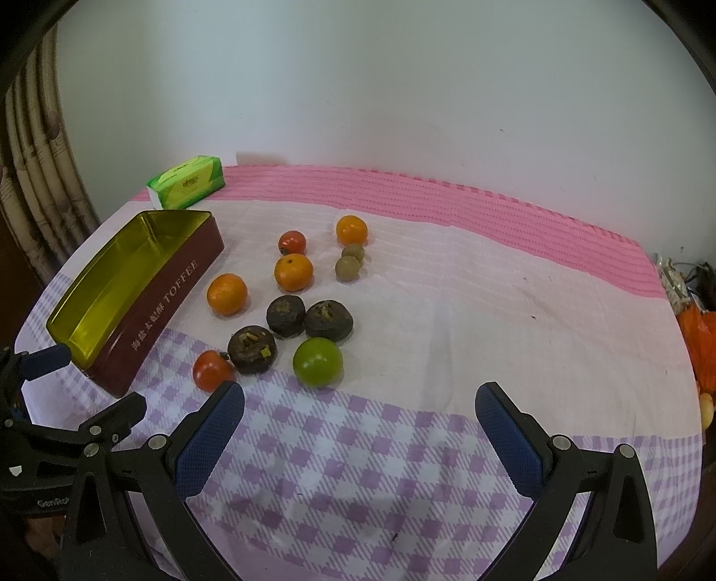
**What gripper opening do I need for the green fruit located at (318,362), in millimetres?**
37 mm, roughly.

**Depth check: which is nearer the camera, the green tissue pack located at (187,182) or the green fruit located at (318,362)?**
The green fruit is closer.

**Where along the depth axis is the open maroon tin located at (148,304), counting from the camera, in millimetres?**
The open maroon tin located at (148,304) sits about 207 mm away.

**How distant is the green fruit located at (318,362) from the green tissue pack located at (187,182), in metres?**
~0.410 m

